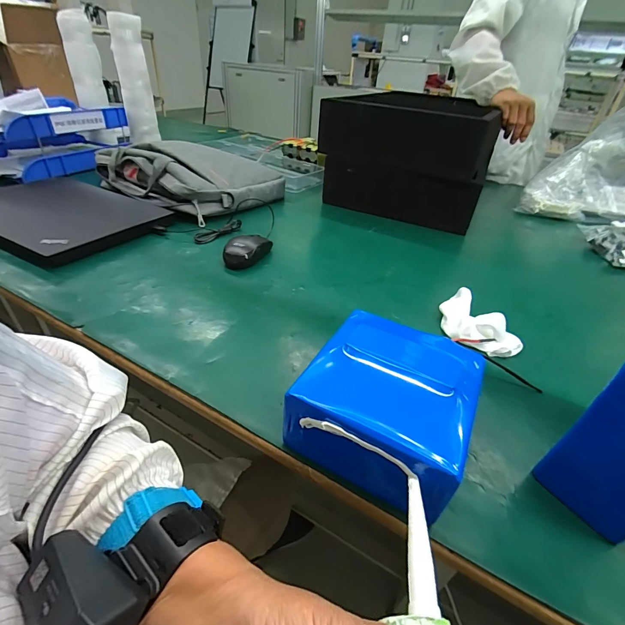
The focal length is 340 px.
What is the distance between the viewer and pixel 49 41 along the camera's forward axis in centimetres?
110.7

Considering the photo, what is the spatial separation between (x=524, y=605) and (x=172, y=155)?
0.936 m

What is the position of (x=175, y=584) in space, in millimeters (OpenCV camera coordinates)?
(-76, 152, 193)

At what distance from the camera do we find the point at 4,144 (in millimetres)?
926

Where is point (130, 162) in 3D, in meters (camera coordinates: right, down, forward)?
(-0.415, -0.344, 0.789)

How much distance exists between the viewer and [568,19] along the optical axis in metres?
1.010

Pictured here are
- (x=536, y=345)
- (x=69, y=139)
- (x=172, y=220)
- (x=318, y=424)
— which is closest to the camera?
(x=318, y=424)

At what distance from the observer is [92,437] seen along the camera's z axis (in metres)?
0.257

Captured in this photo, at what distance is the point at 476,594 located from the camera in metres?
0.763

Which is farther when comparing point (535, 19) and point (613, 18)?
point (613, 18)

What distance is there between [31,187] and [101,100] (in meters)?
0.555

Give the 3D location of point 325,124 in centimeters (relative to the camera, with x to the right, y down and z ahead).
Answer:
(3.2, -45.5, 83.7)

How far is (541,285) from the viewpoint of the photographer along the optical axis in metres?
0.654

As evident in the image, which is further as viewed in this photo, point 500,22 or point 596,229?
point 500,22

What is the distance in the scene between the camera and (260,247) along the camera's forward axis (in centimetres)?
61.5

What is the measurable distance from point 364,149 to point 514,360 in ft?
1.825

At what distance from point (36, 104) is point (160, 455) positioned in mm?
1178

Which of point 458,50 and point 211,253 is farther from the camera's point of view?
point 458,50

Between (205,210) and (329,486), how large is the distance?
63.2 centimetres

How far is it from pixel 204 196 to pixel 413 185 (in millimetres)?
466

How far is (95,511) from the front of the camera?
21.8 cm

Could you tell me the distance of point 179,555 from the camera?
0.201 m

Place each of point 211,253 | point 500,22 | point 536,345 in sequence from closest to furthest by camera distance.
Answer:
point 536,345 < point 211,253 < point 500,22
